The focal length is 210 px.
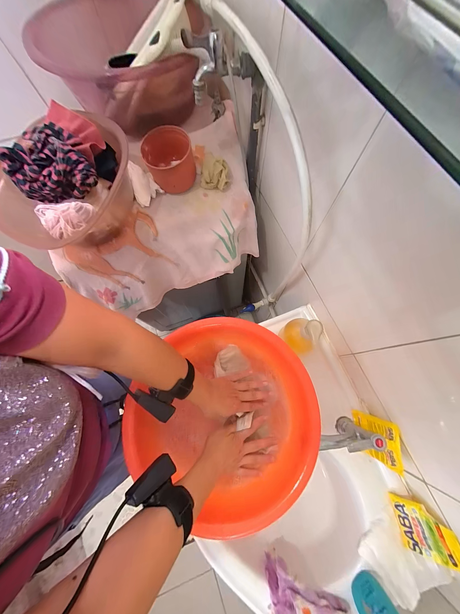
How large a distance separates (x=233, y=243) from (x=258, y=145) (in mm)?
231

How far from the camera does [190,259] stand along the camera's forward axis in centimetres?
55.5

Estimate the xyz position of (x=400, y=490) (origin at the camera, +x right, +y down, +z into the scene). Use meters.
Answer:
(0.357, 0.385, 0.437)

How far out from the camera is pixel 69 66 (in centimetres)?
45.7

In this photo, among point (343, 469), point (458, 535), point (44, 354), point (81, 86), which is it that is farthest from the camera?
point (343, 469)

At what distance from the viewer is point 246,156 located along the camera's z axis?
563mm

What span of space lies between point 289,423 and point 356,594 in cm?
30.9

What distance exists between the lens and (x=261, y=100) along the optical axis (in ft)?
1.356

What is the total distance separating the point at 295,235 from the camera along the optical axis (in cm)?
61.9

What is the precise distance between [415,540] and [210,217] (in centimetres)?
77.1

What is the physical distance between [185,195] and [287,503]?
0.644 metres

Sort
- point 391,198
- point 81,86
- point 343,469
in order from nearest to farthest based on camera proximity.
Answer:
point 391,198, point 81,86, point 343,469

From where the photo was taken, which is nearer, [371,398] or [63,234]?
[63,234]

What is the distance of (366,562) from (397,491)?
145mm

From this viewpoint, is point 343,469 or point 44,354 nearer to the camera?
point 44,354

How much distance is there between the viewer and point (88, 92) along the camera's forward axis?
17.68 inches

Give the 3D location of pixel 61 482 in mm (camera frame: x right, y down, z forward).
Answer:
(-175, 182, 216)

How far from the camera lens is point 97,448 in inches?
13.70

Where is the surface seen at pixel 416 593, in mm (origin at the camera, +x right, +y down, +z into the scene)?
(352, 541, 394)

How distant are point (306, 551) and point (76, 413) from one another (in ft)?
1.959

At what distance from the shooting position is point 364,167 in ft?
0.928

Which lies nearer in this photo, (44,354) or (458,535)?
(44,354)

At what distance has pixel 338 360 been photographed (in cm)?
53.0
